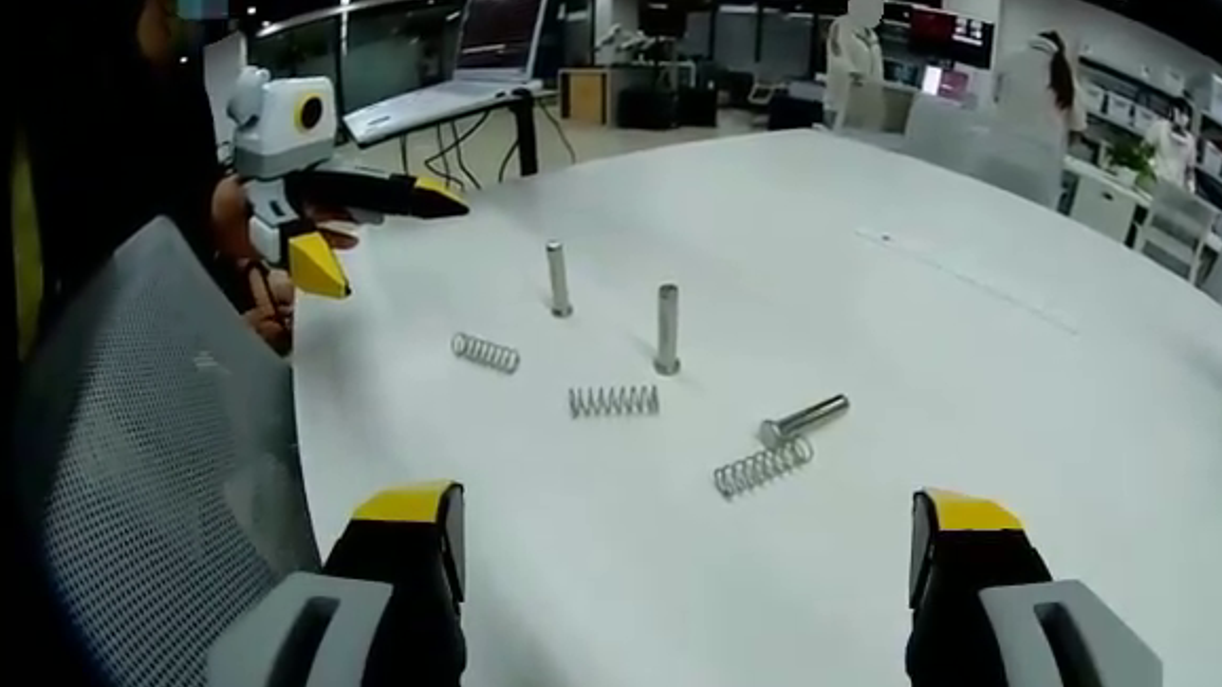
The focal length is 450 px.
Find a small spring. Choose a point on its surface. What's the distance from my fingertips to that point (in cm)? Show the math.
Where the fingertips would meet: pixel (691, 504), depth ≈ 12.5 cm
Small spring: pixel (588, 402), depth ≈ 25.8 cm
Forward = object depth - fingertip depth = 25.8 - 12.5 = 13.3 cm
Right of the fingertips ≈ -5.7 cm
Down from the fingertips ≈ -0.1 cm
Total distance = √(forward² + right² + down²) = √(13.3² + (-5.7)² + (-0.1)²) = 14.5 cm
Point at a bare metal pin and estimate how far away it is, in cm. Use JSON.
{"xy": [561, 307], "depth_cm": 33.5}
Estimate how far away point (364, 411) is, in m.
0.24
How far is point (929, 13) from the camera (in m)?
2.49
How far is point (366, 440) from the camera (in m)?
0.22
